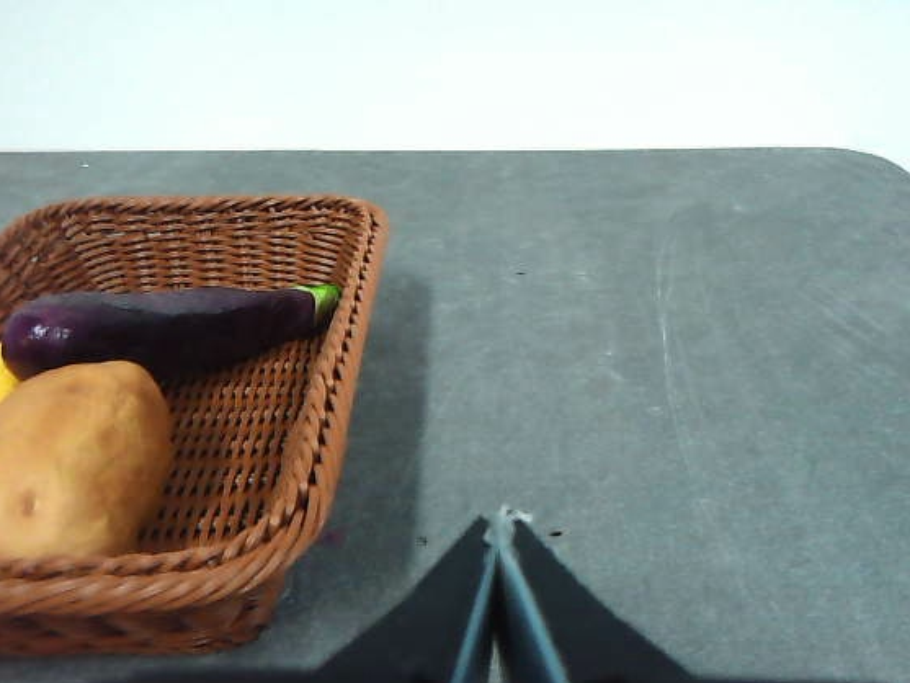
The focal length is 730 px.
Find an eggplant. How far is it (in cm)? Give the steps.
Location: (169, 327)
Endpoints: (170, 291), (175, 381)
Size in pixels = sqrt((175 - 170)^2 + (381 - 291)^2) = 90 px
Physical size ≈ 3.9 cm
Distance from the camera = focal length * physical size / size in pixels = 730 * 3.9 / 90 = 31.6 cm
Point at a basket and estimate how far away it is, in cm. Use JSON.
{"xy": [322, 432], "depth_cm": 24.5}
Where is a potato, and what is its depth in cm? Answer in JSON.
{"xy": [69, 463], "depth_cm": 22.8}
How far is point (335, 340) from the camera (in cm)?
29.3
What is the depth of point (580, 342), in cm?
42.2
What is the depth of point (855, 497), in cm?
31.6
